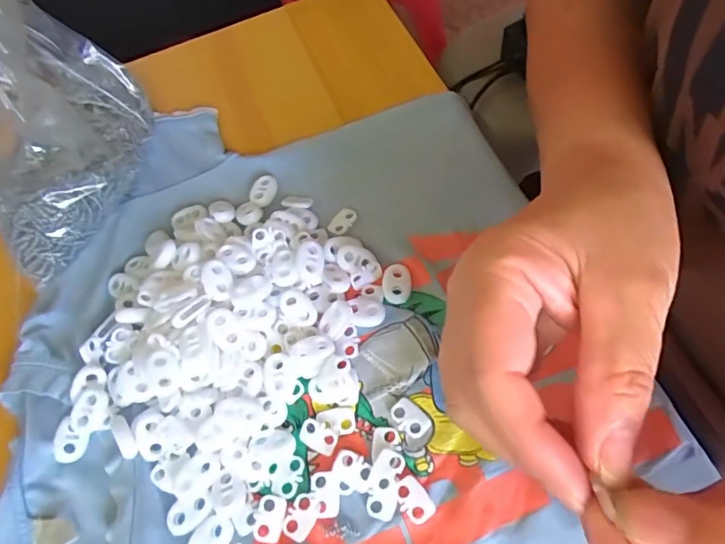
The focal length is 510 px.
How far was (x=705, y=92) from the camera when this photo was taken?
0.174 metres

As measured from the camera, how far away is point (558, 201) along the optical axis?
0.169 m

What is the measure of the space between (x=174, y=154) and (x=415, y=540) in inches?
10.86

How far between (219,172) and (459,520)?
0.242 meters

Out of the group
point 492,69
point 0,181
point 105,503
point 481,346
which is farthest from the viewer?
point 492,69

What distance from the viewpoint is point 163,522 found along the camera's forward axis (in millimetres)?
227

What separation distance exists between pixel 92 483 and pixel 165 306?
0.298 feet

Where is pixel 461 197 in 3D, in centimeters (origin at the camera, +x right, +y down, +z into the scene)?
(5.7, -4.3, 29.4)

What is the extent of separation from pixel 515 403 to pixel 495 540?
98 millimetres

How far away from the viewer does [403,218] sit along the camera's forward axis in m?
0.292

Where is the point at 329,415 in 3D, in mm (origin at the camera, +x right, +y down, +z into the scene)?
(-16, 68, 242)

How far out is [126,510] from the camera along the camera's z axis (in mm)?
231

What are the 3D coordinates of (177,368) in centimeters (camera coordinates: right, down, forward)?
(-8.9, 4.6, 24.5)

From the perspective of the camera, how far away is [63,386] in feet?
0.868

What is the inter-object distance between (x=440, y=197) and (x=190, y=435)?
0.183 m

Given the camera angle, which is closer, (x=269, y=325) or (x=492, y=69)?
(x=269, y=325)

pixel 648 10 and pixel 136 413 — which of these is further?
pixel 136 413

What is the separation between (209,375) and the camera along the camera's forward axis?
24.3 centimetres

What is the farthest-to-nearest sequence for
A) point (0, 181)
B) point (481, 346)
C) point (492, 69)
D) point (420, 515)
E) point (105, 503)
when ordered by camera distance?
point (492, 69) > point (0, 181) > point (105, 503) > point (420, 515) > point (481, 346)

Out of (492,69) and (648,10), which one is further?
(492,69)

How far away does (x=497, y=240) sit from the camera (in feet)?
0.537

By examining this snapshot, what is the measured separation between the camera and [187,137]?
349 mm

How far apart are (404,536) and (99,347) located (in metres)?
0.180
